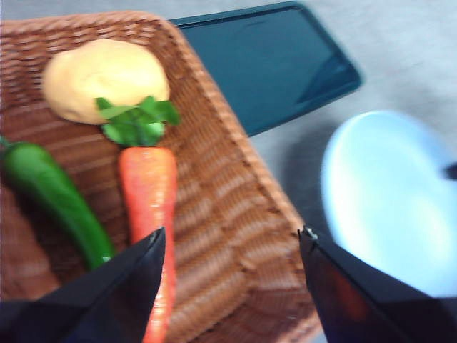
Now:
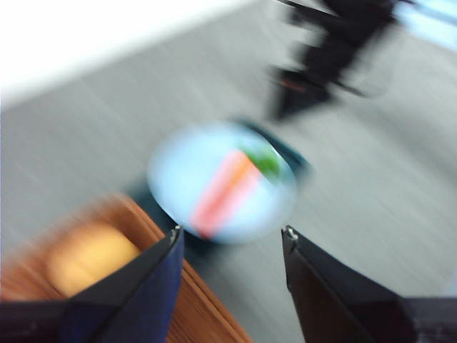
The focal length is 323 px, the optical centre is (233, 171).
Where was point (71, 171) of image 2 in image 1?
out of view
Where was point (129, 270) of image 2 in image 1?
on the gripper
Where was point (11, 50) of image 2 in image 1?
out of view
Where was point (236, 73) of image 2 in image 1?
out of view
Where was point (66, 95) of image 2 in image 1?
out of view
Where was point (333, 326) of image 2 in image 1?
on the gripper
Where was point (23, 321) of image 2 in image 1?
on the gripper
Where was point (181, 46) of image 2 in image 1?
out of view
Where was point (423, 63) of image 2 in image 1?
out of view
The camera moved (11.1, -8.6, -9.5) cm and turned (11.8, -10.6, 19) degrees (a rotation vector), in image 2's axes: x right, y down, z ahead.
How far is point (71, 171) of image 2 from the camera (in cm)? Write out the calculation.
Match in image 1: out of view, so can't triangulate
Depth ~ 52.7 cm
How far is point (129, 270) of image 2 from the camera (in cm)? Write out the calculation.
Match in image 1: it moves with the camera, so can't triangulate
Depth ~ 9.3 cm
